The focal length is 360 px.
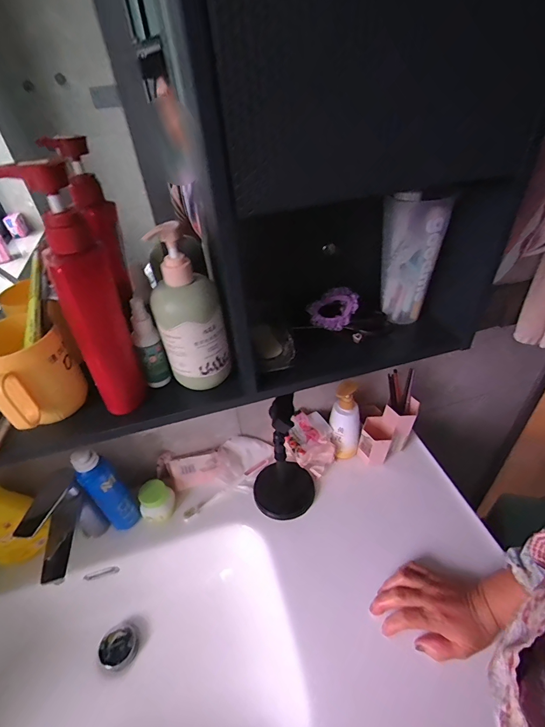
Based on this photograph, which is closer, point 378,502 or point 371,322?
point 371,322

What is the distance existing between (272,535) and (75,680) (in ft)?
1.247

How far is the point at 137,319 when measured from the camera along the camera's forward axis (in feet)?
1.325

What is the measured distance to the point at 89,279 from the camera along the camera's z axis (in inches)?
13.56

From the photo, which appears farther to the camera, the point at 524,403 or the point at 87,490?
the point at 524,403

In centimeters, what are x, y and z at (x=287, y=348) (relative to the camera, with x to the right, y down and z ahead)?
(2.0, -2.0, 48.2)

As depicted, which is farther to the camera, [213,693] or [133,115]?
[213,693]

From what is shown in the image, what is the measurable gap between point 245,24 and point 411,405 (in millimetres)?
612

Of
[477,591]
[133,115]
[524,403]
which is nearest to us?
[133,115]

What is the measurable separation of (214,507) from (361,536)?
0.896 feet

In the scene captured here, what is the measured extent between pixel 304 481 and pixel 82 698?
482mm

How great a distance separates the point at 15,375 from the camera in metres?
0.365

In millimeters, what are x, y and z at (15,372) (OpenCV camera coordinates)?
(-259, 9, 365)

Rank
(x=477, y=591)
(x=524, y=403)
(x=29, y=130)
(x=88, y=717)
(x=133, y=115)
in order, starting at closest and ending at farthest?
1. (x=133, y=115)
2. (x=477, y=591)
3. (x=88, y=717)
4. (x=524, y=403)
5. (x=29, y=130)

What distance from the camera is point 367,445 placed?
0.667 metres

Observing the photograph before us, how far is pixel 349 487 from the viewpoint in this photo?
694mm

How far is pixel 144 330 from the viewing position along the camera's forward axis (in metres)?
0.410

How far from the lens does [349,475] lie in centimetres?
70.2

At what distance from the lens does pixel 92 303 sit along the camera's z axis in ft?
1.167

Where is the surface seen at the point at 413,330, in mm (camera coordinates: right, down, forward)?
(203, -47, 520)

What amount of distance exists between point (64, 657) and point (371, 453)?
62.0cm

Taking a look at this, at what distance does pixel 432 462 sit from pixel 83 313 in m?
0.641

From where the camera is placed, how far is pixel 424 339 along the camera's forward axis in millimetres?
510
